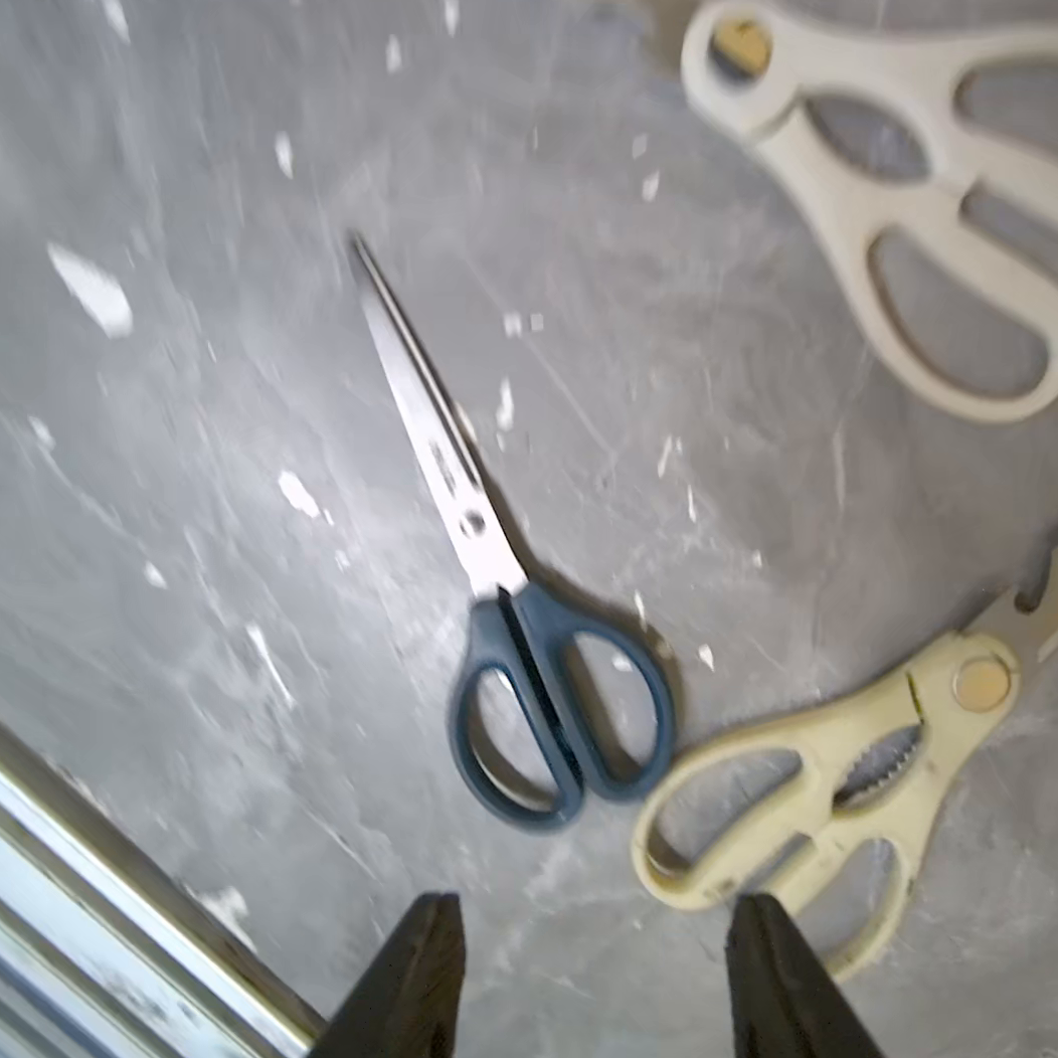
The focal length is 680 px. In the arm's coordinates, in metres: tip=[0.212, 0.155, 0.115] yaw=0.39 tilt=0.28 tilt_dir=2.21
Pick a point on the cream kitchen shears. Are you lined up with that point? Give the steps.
Cream kitchen shears: pixel (830, 782)
Spot straight below the gripper: (612, 651)
Offset right in the picture ≈ 0.064 m
Offset up in the picture ≈ -0.035 m
Picture right, in the arm's axes = (cos(yaw), sin(yaw)) = (cos(0.39), sin(0.39)) = (0.925, 0.380)
Picture up, in the arm's axes = (-sin(yaw), cos(yaw)) = (-0.380, 0.925)
Move = offset right · picture right + offset up · picture up = 0.064 · (0.925, 0.380) + (-0.035) · (-0.380, 0.925) = (0.073, -0.008) m
Target = tip + move = (0.212, 0.155) + (0.073, -0.008) = (0.285, 0.147) m
Distance to move = √(0.073² + (-0.008)²) = 0.073 m
Lined up (within 0.02 m)? 0.073 ≥ 0.02, so no
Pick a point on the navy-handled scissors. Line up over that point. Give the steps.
Navy-handled scissors: pixel (542, 691)
Spot straight below the gripper: (612, 651)
Offset right in the picture ≈ -0.021 m
Offset up in the picture ≈ -0.013 m
Picture right, in the arm's axes = (cos(yaw), sin(yaw)) = (cos(0.39), sin(0.39)) = (0.925, 0.380)
Picture up, in the arm's axes = (-sin(yaw), cos(yaw)) = (-0.380, 0.925)
Move = offset right · picture right + offset up · picture up = -0.021 · (0.925, 0.380) + (-0.013) · (-0.380, 0.925) = (-0.014, -0.020) m
Target = tip + move = (0.212, 0.155) + (-0.014, -0.020) = (0.198, 0.135) m
Distance to move = √((-0.014)² + (-0.020)²) = 0.024 m
Already lined up (within 0.02 m)? 0.024 ≥ 0.02, so no
